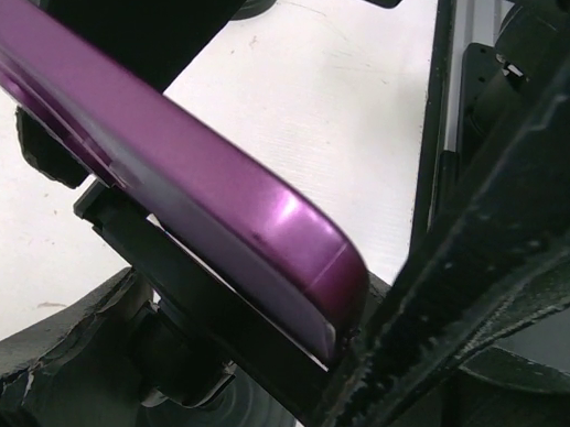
The 3D distance between the spot at pixel (491, 156) and the spot at pixel (38, 52) comes to 57 millimeters.
distance from the spot at pixel (13, 3) to the spot at pixel (38, 409) is roughly 59 millimeters
The spot at pixel (327, 165) sits 395 millimeters from the camera.
From the viewpoint of this photo, the spot at pixel (38, 409) is 68 millimeters away.
